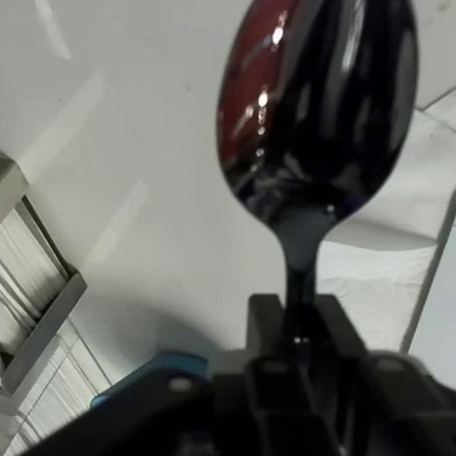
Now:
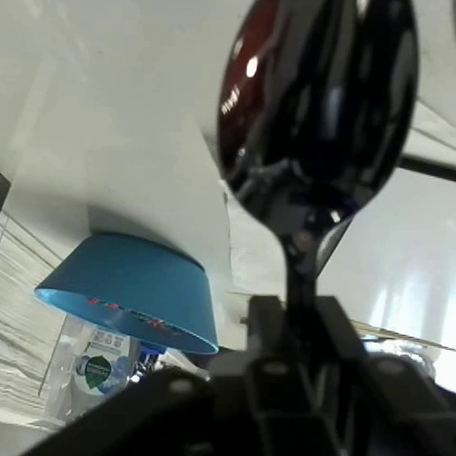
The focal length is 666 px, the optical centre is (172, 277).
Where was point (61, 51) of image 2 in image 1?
[154, 94]
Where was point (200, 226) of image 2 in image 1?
hidden
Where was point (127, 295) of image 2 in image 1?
hidden
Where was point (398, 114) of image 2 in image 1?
moved
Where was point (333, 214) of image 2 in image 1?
moved
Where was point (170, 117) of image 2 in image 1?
hidden
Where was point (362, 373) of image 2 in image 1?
on the gripper
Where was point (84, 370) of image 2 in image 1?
out of view
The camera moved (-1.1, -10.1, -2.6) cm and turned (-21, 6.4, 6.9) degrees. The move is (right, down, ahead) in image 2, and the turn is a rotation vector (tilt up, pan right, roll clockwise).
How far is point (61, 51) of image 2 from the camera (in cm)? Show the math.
Match in image 1: (154, 94)
Lens distortion: small
With the camera's turn undone = (154, 94) rotated by (21, -6.4, -6.9) degrees = (24, -208)
Disparity in y = -208 - 51 = -259 px
Pixels from centre = -208 - 277 = -485 px
Depth = (focal length * move down - pixels from centre * move ahead) / disparity = (666 * (-10.1) - (-485) * (-2.6)) / (-259) = (-6726.6 - 1261) / (-259) = -7987.6 / (-259) = 30.8 cm
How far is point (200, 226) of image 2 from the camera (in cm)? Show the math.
Match in image 1: hidden, so can't triangulate
Estimated depth: about 48.3 cm
